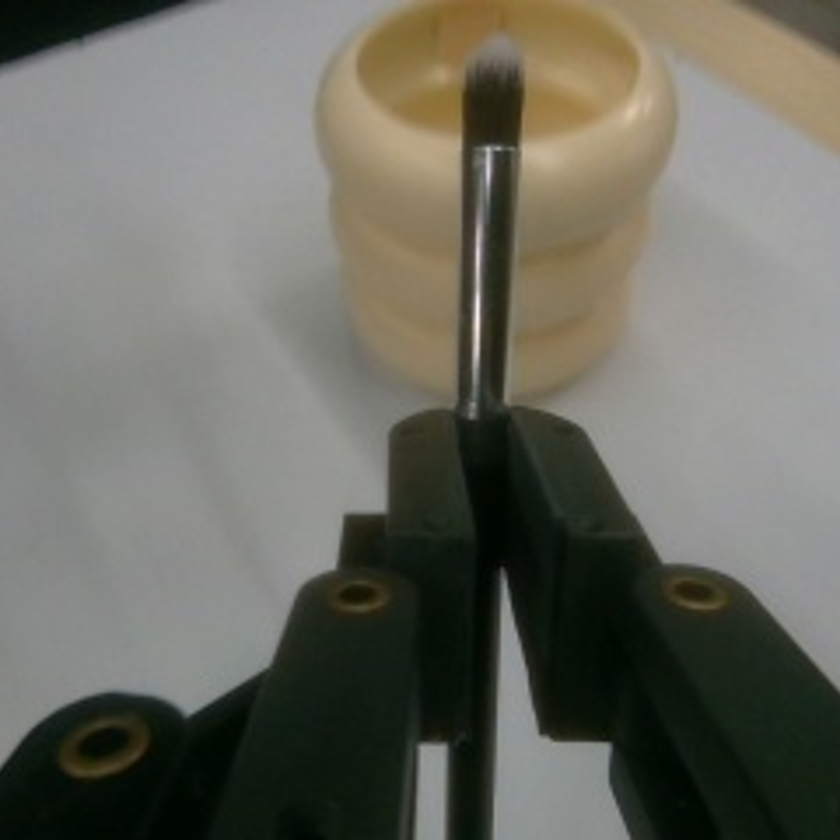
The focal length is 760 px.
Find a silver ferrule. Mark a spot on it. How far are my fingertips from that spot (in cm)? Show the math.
Where the fingertips would meet: at (467, 478), depth ≈ 11.2 cm
Silver ferrule: at (488, 169), depth ≈ 8.2 cm
Ahead = object depth - fingertip depth = 8.2 - 11.2 = -3.0 cm
Right of the fingertips ≈ 0.0 cm
Down from the fingertips ≈ -3.6 cm
Total distance = sqrt(ahead^2 + right^2 + down^2) = sqrt((-3.0)^2 + 0.0^2 + (-3.6)^2) = 4.7 cm
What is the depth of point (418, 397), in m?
0.265
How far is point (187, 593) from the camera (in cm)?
22.7
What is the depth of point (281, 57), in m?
0.395
